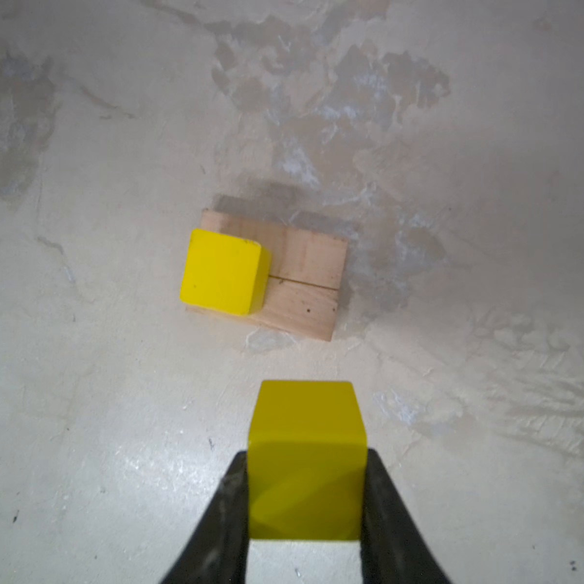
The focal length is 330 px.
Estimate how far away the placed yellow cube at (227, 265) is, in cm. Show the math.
Real size ≈ 2.9 cm
Edge pixels: (218, 311), (234, 237)
Apparent size = √((234 − 218)² + (311 − 237)²) = 76 px
Distance from the camera = focal length × real size / apparent size = 330 × 2.9 / 76 = 12.6 cm
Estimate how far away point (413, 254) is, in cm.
17.6
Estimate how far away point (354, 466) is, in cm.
8.2
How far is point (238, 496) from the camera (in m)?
0.077
